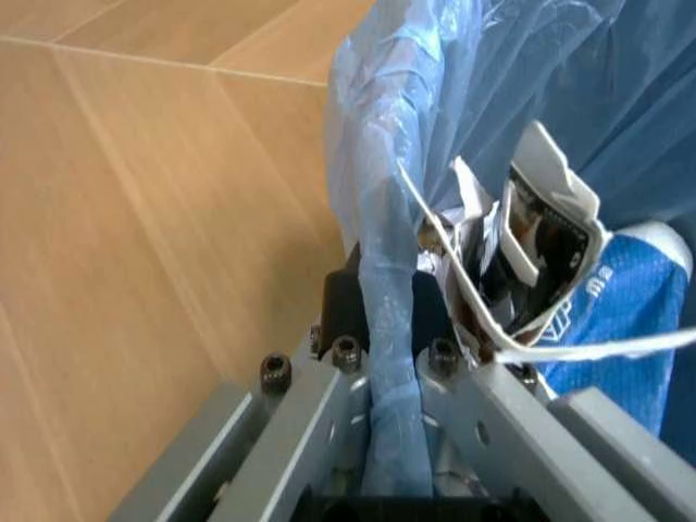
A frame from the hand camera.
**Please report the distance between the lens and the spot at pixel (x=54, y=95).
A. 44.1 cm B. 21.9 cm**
A

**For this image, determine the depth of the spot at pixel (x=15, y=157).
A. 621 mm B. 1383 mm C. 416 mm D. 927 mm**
C

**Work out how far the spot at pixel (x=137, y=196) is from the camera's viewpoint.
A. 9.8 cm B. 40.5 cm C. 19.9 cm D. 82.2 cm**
B

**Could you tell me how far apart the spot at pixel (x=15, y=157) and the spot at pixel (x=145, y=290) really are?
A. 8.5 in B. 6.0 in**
A

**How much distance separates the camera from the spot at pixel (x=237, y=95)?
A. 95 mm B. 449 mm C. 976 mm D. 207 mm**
B

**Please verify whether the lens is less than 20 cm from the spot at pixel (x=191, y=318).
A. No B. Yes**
A

